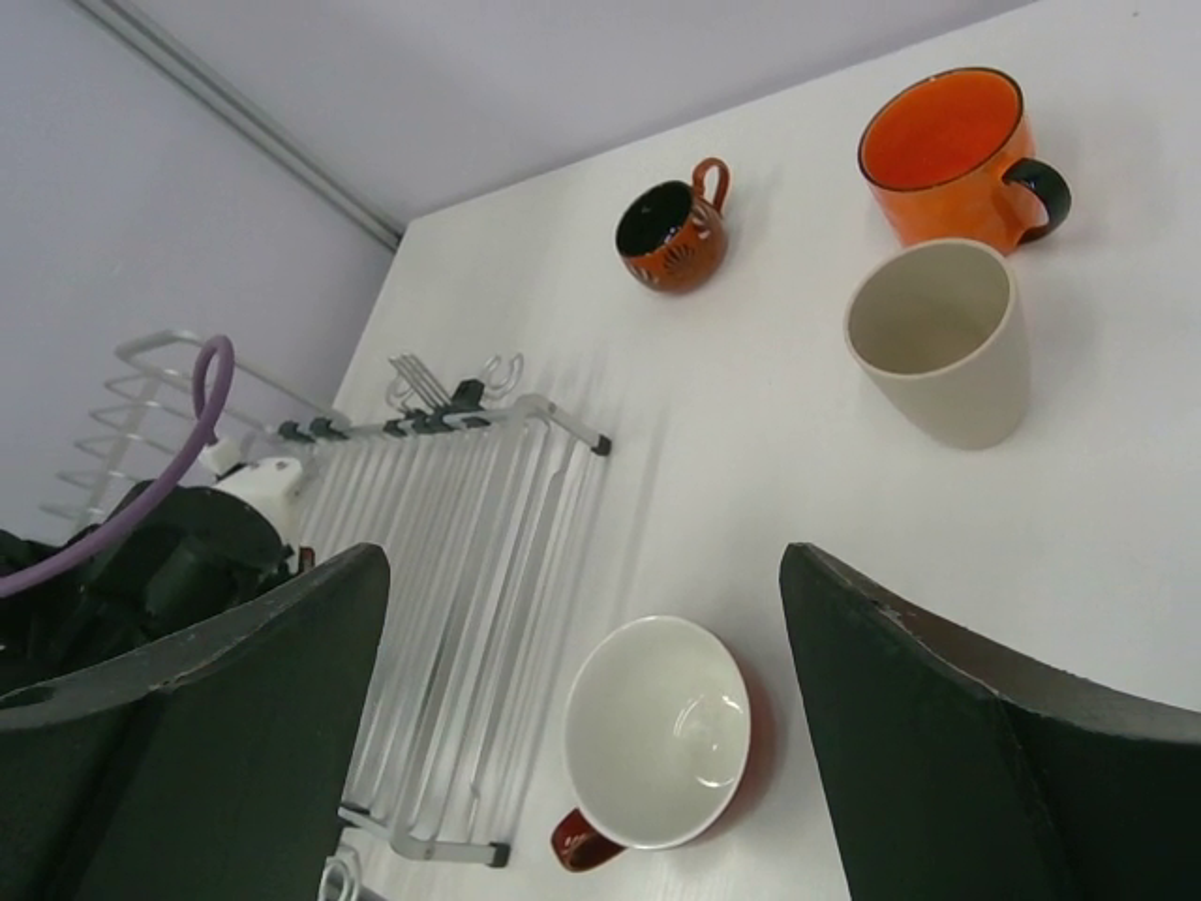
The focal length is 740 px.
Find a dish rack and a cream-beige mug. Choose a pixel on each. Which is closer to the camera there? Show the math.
Dish rack: at (473, 496), depth ≈ 65.1 cm
Cream-beige mug: at (935, 329), depth ≈ 40.0 cm
Comparison: 40.0 < 65.1
Closer to the camera: cream-beige mug
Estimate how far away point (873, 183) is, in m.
0.421
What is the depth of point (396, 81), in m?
0.756
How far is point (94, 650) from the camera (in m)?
0.330
